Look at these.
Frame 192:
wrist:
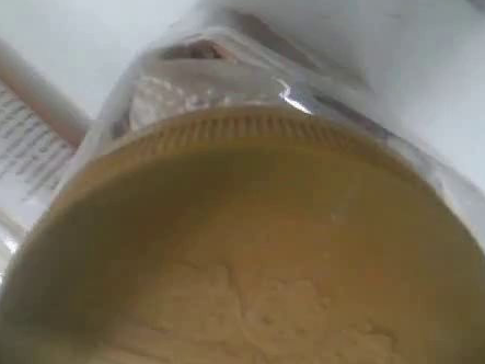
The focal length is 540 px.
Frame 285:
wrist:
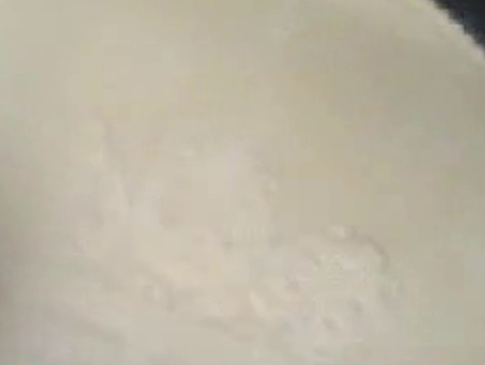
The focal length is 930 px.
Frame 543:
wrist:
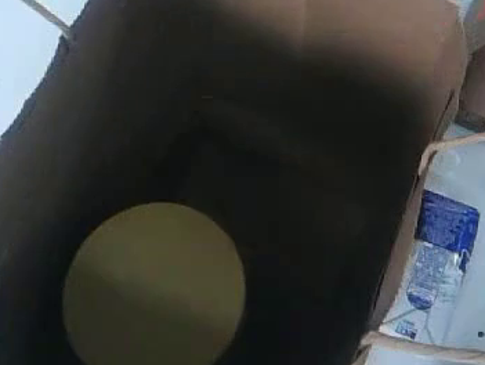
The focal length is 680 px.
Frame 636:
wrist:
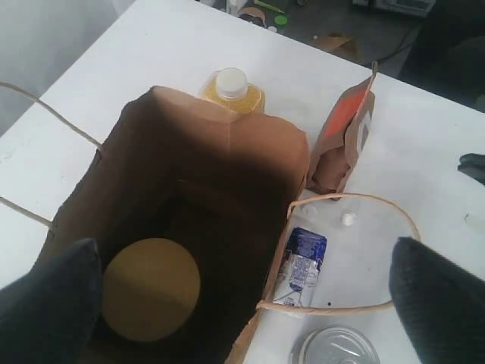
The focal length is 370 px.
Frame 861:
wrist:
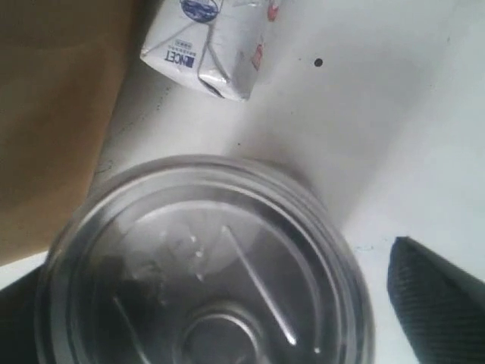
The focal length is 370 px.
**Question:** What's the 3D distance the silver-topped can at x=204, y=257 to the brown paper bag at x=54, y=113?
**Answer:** ~0.093 m

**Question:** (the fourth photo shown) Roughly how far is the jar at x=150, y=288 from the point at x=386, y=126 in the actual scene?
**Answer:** ~0.476 m

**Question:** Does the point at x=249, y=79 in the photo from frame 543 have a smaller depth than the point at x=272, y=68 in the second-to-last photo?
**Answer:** Yep

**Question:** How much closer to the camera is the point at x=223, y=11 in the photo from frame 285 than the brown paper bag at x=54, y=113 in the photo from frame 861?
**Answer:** 0.069 m

